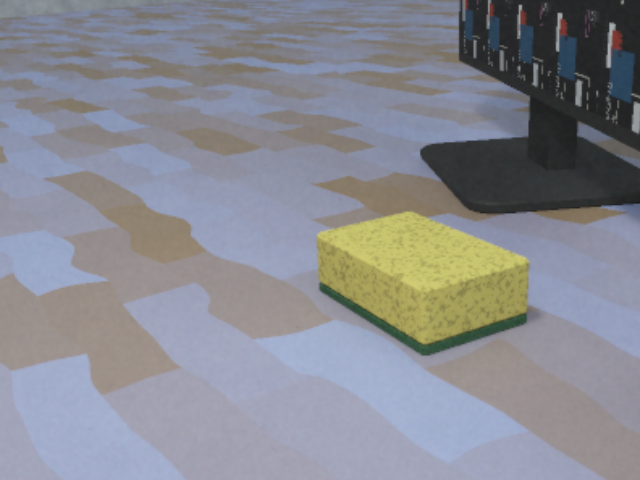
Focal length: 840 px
Q1. Give me the depth of the monitor near (x=576, y=28).
A1. Around 64.2 centimetres.

Q2. How far is the spot at (x=375, y=275) to the sponge near (x=424, y=280)?
A2. Around 3.7 centimetres.

Q3. Any idea how far the monitor near (x=576, y=28) is from the spot at (x=47, y=325)?
A3. Around 44.0 centimetres.

